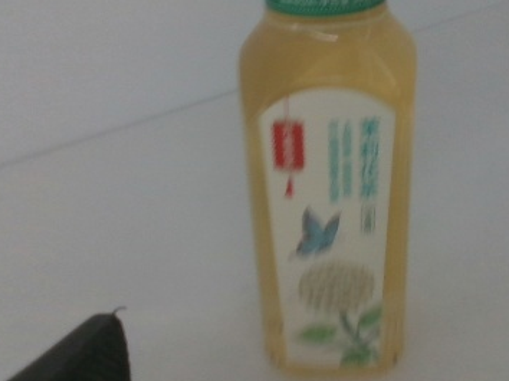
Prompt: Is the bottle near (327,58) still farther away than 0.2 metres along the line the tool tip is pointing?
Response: No.

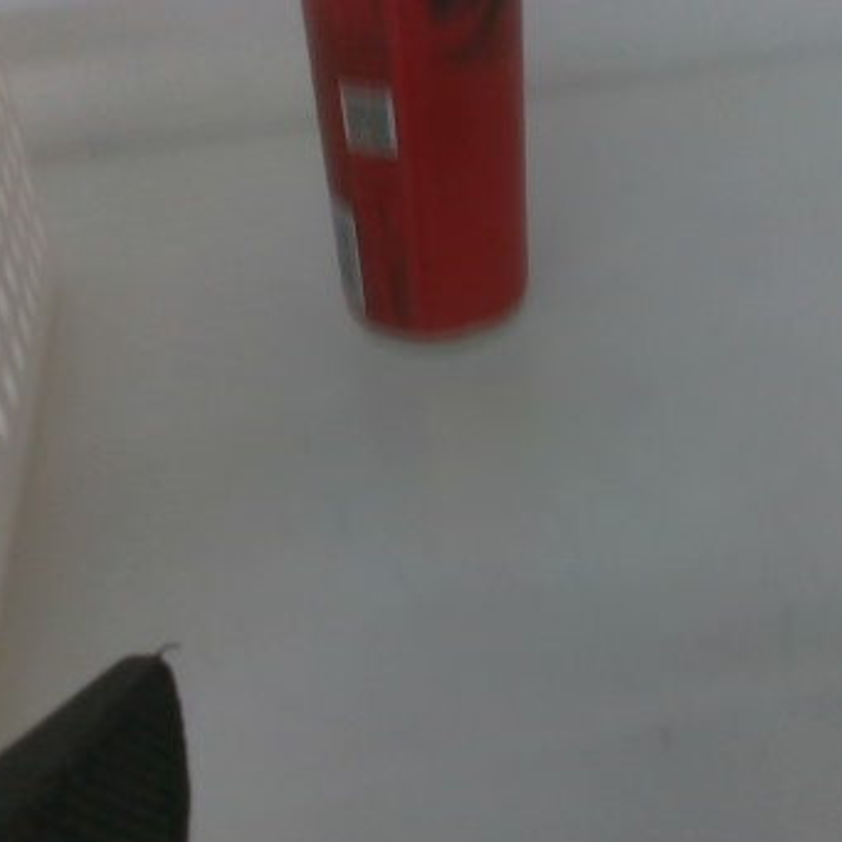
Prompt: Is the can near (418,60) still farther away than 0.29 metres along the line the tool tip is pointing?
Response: No.

